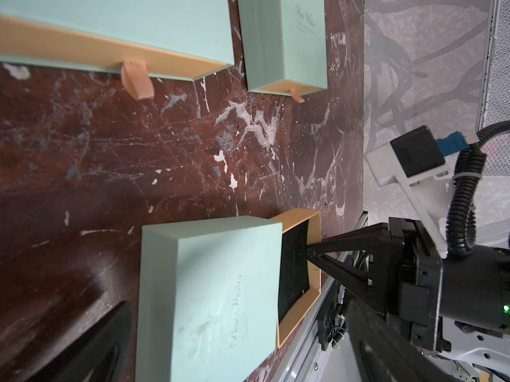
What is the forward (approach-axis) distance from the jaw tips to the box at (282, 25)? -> 0.120 m.
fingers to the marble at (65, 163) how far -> 0.096 m.
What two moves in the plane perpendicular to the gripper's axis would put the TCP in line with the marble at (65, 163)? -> 0.074 m left; 0.057 m up.
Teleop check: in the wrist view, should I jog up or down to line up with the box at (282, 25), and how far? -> 0.117 m up.
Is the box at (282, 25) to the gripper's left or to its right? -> Right.
